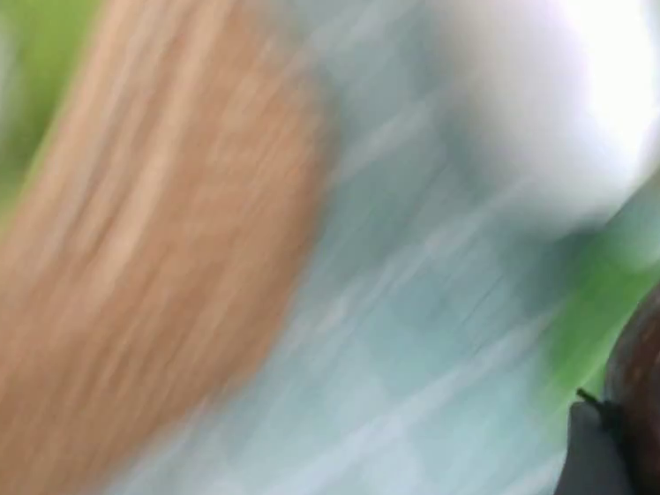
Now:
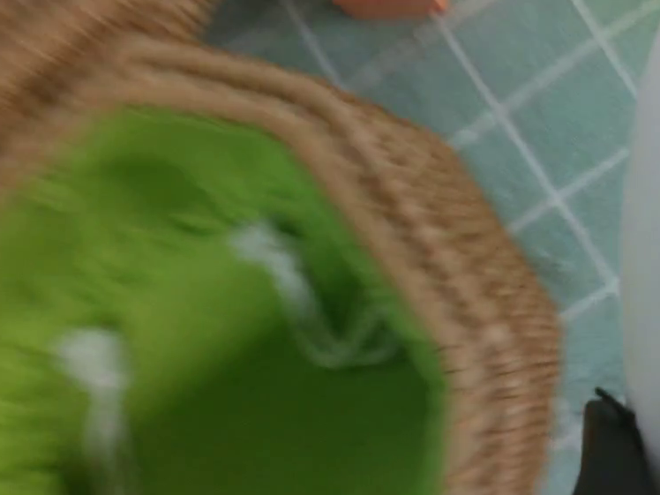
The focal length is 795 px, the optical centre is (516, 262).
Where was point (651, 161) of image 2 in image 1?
moved
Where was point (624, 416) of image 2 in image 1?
on the gripper
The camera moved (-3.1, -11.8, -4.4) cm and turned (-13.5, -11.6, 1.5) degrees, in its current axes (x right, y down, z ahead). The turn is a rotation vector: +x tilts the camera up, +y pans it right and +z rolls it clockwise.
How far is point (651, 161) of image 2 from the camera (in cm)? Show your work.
Match in image 1: it moved, so can't triangulate
Estimated depth: about 10.0 cm
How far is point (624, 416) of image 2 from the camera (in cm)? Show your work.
Match in image 1: it moves with the camera, so can't triangulate
Estimated depth: about 10.7 cm
